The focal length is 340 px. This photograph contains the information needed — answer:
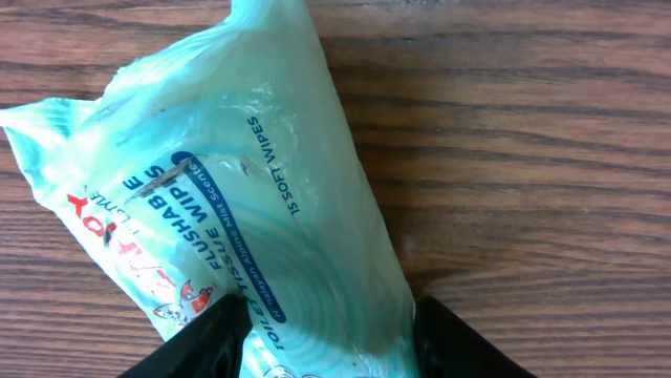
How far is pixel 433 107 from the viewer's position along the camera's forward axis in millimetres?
87

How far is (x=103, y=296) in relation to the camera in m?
0.114

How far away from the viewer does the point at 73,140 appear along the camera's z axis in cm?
8.2

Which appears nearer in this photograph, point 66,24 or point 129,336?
point 66,24

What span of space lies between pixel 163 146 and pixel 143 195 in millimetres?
13

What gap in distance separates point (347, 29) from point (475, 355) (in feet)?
0.247

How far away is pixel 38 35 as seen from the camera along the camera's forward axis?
0.086 meters

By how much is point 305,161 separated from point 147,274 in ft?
0.165

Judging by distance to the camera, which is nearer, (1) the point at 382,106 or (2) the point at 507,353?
(1) the point at 382,106

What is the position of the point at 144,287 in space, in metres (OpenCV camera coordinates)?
(-0.049, 0.026, 0.088)

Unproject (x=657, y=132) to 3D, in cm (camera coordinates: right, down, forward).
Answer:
(8.4, -1.4, 8.7)

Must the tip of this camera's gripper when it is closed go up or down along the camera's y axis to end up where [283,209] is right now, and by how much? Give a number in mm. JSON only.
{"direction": "up", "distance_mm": 30}

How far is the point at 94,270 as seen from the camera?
0.110 meters

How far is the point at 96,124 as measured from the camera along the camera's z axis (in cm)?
8.0

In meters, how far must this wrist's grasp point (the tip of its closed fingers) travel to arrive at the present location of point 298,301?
0.012

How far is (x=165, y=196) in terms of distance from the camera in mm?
78

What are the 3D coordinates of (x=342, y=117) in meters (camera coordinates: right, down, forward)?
(0.002, -0.017, 0.083)

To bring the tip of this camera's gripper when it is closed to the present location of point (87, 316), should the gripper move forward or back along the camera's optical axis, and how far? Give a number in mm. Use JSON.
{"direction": "forward", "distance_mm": 22}

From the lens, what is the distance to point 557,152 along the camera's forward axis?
0.295 feet

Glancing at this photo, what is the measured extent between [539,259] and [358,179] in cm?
6.3

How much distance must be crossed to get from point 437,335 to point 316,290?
0.101 feet

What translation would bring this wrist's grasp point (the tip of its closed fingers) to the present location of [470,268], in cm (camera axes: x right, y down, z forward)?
(4.2, -1.0, 0.9)

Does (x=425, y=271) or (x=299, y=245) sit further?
(x=425, y=271)

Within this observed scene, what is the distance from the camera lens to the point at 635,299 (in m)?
0.104

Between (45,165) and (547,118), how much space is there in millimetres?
129
